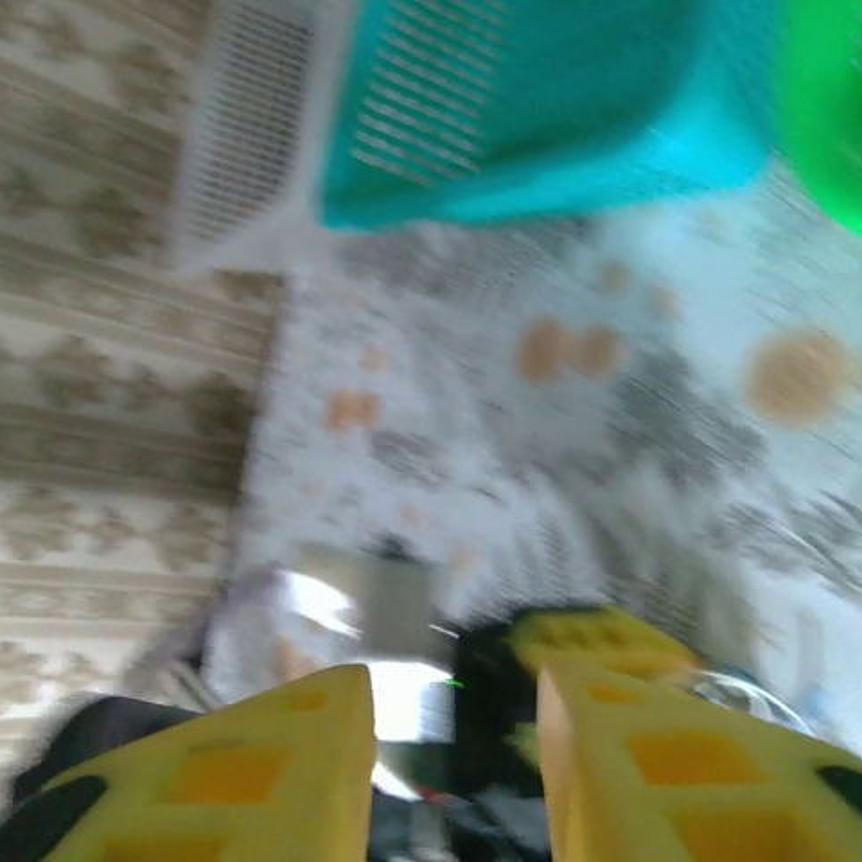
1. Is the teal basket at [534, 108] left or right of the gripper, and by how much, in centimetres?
5.5 centimetres to the right
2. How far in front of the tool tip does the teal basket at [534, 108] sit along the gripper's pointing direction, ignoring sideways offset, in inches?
16.0 inches
